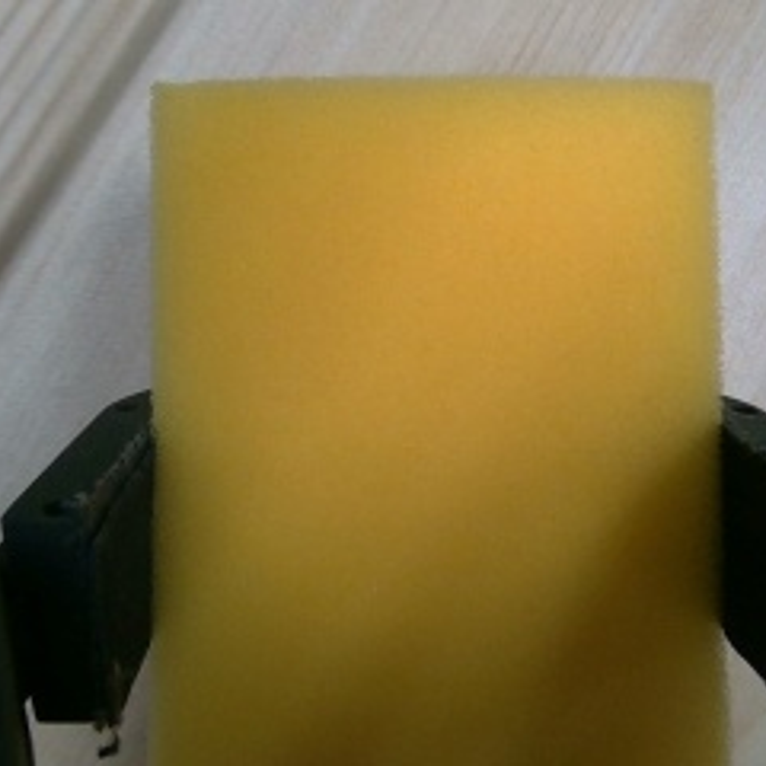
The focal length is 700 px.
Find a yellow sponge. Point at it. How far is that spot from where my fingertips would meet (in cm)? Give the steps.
Where the fingertips would meet: at (423, 429), depth ≈ 11.4 cm
Yellow sponge: at (432, 397), depth ≈ 7.6 cm
Ahead = object depth - fingertip depth = 7.6 - 11.4 = -3.8 cm
Right of the fingertips ≈ -0.2 cm
Down from the fingertips ≈ -0.6 cm
Distance = sqrt(ahead^2 + right^2 + down^2) = sqrt((-3.8)^2 + (-0.2)^2 + (-0.6)^2) = 3.9 cm
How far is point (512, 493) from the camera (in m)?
0.076
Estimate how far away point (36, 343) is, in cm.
11.5
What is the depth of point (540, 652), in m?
0.077
